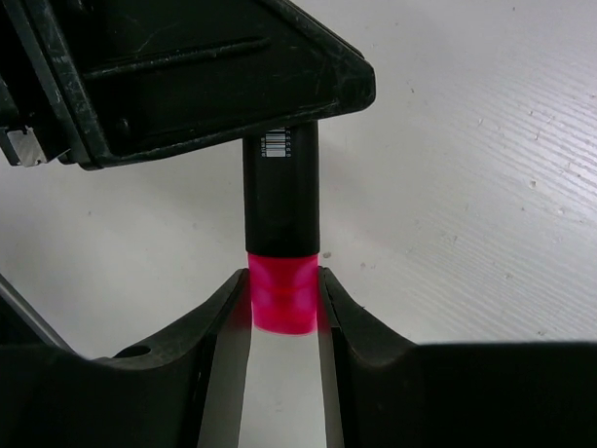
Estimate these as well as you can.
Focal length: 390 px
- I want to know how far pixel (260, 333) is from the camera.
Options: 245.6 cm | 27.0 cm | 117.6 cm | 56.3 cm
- 27.0 cm
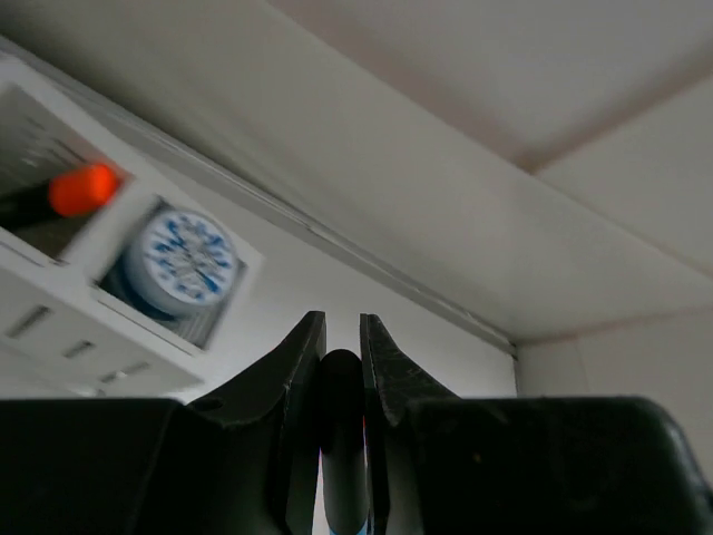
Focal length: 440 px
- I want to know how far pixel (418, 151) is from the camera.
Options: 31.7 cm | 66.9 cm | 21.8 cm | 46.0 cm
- 46.0 cm
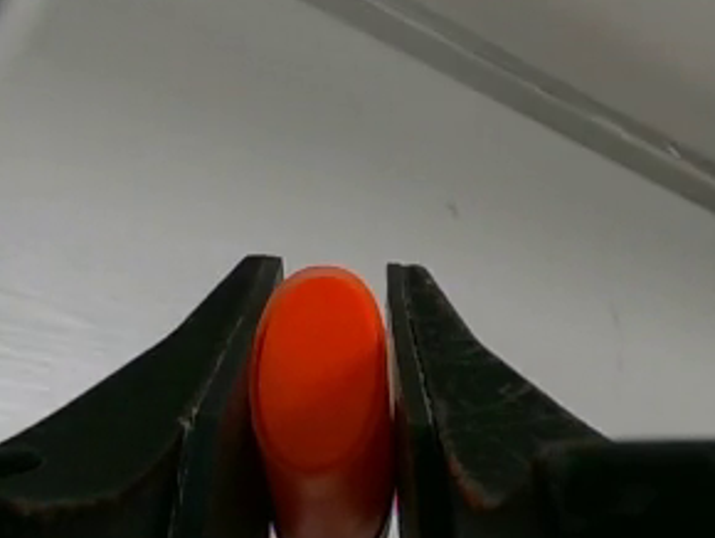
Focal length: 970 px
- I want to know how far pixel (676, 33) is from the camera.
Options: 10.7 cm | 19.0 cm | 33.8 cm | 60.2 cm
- 60.2 cm
